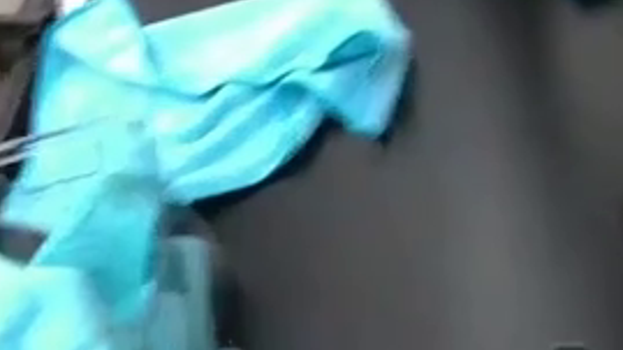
Relative to the camera, the spot at pixel (17, 242) sits at a depth of 530 mm.
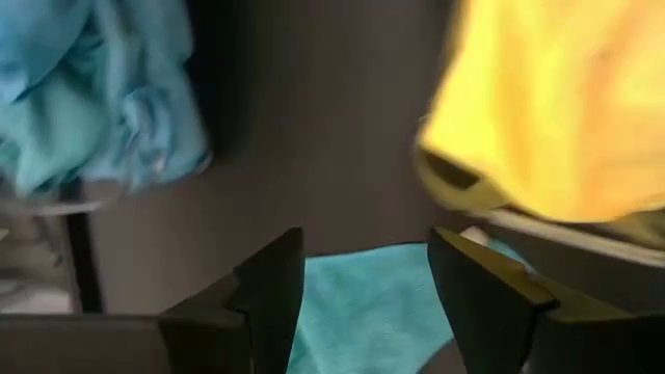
Relative to the camera, the spot at pixel (333, 238) sits at a depth of 310 mm.
